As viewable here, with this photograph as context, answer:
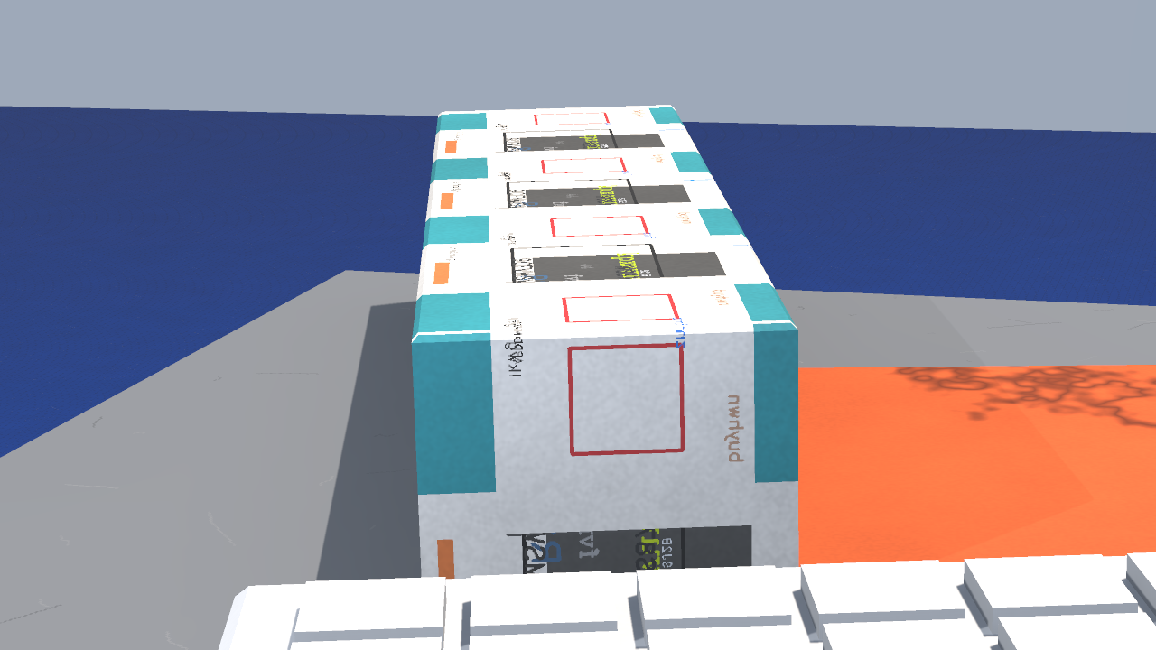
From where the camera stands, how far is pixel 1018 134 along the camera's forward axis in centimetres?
455.8

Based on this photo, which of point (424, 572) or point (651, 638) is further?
point (424, 572)

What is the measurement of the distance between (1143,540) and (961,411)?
69mm

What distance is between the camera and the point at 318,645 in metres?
0.248

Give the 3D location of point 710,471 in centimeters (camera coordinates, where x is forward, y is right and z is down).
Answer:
(29.5, 1.7, 1.9)

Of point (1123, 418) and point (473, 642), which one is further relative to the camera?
point (1123, 418)

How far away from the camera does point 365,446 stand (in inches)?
14.95

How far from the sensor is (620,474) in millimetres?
294

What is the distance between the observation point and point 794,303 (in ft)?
1.544

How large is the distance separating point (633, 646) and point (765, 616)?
0.048 ft

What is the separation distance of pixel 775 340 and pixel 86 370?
8.971ft

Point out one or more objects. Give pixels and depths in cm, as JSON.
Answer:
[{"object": "box", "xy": [596, 355], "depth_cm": 29.1}]

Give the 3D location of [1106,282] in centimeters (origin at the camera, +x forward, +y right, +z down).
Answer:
(329.3, 74.7, -6.1)

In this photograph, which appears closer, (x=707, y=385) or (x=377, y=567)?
(x=707, y=385)

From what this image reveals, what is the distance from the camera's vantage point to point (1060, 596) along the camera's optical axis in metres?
0.257

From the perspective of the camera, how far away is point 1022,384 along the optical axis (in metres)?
0.404

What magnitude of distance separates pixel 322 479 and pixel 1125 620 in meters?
0.150

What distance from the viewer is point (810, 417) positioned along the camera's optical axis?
38.7 centimetres
